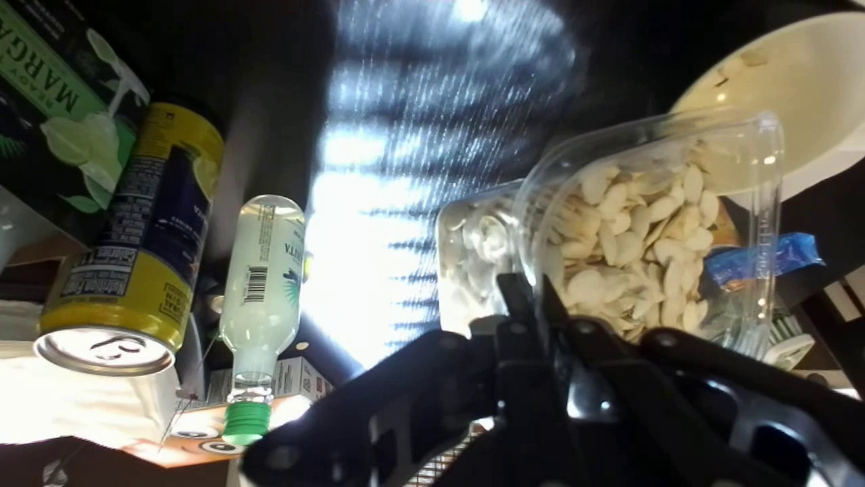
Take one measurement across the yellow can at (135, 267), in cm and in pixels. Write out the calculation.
Physical size ~ 15.6 cm
Edge pixels: (94, 373), (198, 107)
Apparent size = sqrt((198 - 94)**2 + (373 - 107)**2) = 286 px
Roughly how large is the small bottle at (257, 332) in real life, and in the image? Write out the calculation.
Physical size ~ 17.1 cm
Edge pixels: (241, 445), (278, 196)
Apparent size = sqrt((278 - 241)**2 + (445 - 196)**2) = 252 px
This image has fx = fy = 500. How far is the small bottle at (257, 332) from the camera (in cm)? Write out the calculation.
Distance from the camera = focal length * physical size / apparent size = 500 * 17.1 / 252 = 33.9 cm
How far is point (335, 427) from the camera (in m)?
0.091
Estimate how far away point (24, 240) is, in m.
0.212
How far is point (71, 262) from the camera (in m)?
0.226
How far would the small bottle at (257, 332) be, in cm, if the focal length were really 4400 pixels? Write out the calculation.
Distance from the camera = focal length * physical size / apparent size = 4400 * 17.1 / 252 = 298.6 cm
